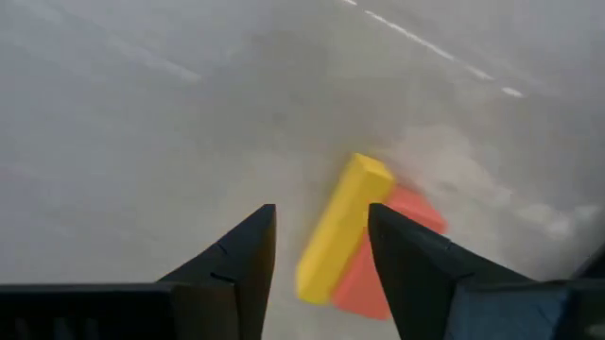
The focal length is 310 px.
Input: The red block at (357, 297) is on the left or the right of the end effector?
1) left
2) right
Output: 2
Input: To line the tool tip up with the red block at (357, 297), do you move up or down in the image?
1) up
2) down
Output: 2
Input: What forward distance along the approach axis separates the fingertips from the yellow block at (366, 183)?
1) 0.8 inches
2) 1.6 inches
Output: 1
Input: Distance and direction, both horizontal and vertical, from the gripper's aim to the yellow block at (366, 183)?
Output: 0.6 inches to the right; 0.2 inches up
Input: Tell me how much farther the gripper must advance to line up with the red block at (357, 297).
1) 1.4 inches
2) 0.7 inches
3) 2.8 inches
Output: 2
